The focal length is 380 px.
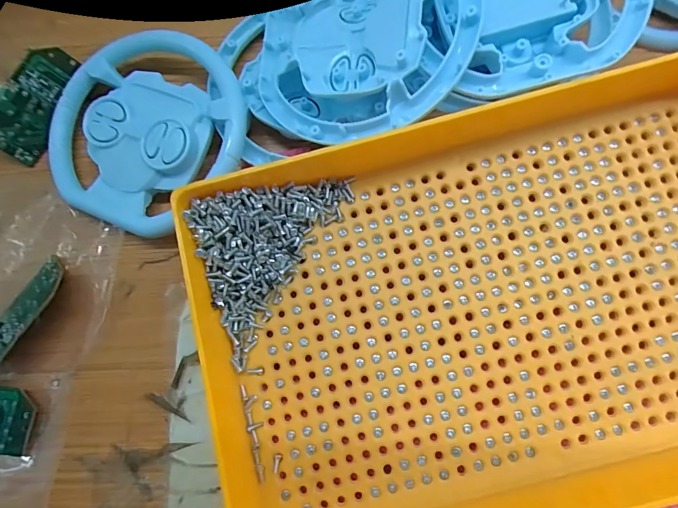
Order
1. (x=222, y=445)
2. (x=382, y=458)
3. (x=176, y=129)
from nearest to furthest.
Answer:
(x=222, y=445) → (x=382, y=458) → (x=176, y=129)

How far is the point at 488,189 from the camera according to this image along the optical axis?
170mm

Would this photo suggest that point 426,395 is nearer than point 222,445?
No

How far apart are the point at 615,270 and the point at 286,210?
140mm

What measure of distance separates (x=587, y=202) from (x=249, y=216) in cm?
14.5

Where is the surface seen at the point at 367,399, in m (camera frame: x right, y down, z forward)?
(0.012, 0.060, 0.158)

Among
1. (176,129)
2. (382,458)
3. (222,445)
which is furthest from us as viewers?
(176,129)

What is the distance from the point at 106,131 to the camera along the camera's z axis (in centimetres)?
18.9

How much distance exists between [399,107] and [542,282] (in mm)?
96

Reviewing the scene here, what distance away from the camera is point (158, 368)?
18.8 cm

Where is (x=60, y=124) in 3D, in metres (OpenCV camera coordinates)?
(-0.147, -0.069, 0.202)

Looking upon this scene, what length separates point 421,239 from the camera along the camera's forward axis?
168 millimetres

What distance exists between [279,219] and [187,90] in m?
0.09

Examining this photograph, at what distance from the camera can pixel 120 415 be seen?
180 mm

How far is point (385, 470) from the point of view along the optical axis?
0.15 metres

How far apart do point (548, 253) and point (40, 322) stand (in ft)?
0.77

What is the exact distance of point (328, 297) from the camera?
0.546 ft

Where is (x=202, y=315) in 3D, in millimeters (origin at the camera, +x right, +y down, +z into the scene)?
(-52, 23, 145)

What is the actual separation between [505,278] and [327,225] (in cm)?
8.0

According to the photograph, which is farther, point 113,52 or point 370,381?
point 113,52

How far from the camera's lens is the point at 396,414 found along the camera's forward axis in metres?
0.16

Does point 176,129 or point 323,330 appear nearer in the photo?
point 323,330

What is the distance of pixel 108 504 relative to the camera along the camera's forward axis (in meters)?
0.18
